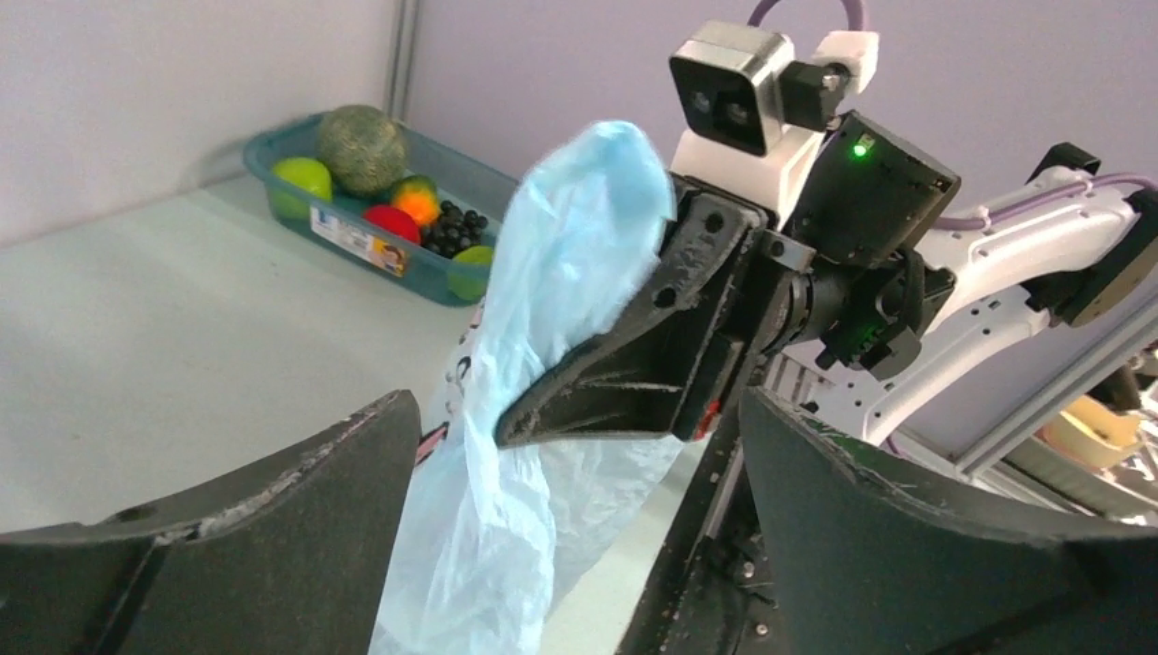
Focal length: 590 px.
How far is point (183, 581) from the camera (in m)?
0.061
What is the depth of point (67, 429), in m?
0.468
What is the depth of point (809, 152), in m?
0.227
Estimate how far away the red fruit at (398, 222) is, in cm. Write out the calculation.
Real size ≈ 6.6 cm
Edge pixels: (367, 209), (420, 232)
Size in pixels = √((420 - 367)² + (232 - 209)²) = 58 px
Depth = focal length × real size / size in pixels = 590 × 6.6 / 58 = 67.1 cm
